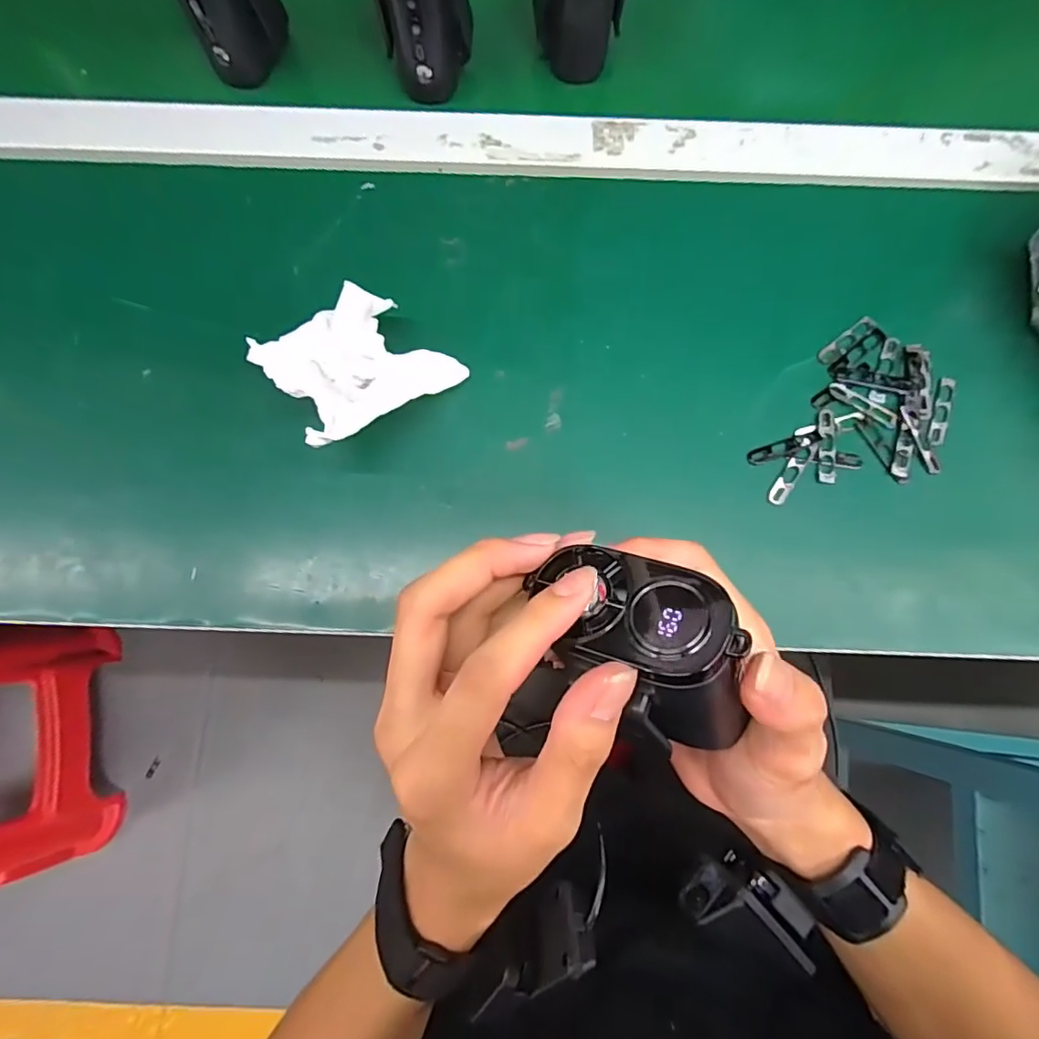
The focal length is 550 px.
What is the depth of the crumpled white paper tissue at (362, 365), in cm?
31.0
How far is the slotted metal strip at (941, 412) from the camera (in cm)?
32.7
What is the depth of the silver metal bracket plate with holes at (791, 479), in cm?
31.9
